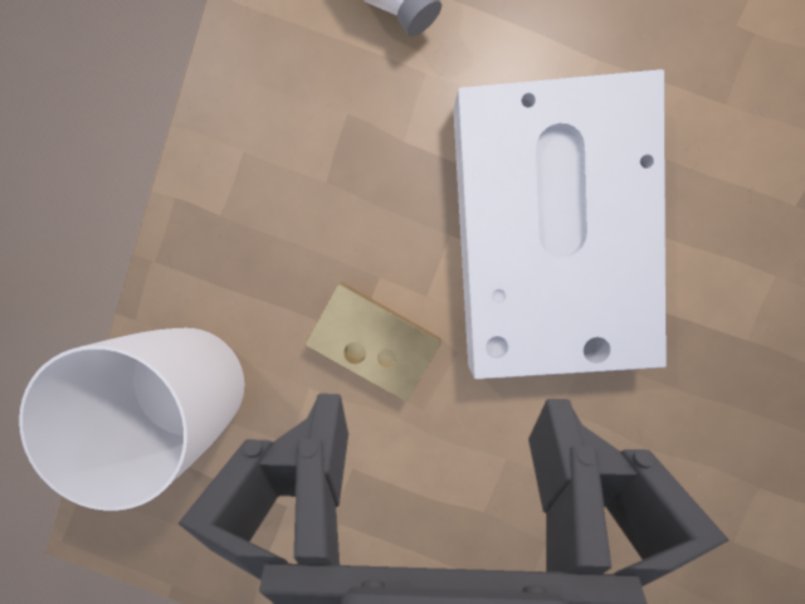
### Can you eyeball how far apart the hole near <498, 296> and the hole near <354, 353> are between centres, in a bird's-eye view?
About 12.0 cm.

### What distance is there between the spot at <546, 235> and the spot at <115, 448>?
About 36.7 cm.

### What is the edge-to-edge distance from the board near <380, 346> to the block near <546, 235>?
About 2.2 cm.

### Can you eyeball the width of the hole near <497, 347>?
About 1.7 cm.

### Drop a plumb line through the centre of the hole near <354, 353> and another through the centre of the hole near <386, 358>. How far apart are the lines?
About 2.6 cm.

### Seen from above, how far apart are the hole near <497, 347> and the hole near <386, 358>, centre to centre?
About 8.5 cm.

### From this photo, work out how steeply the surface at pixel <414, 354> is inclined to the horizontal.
About 0 deg.

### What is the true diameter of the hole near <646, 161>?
About 1.0 cm.

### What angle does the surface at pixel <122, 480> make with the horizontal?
About 89 deg.

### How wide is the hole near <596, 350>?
About 2.0 cm.

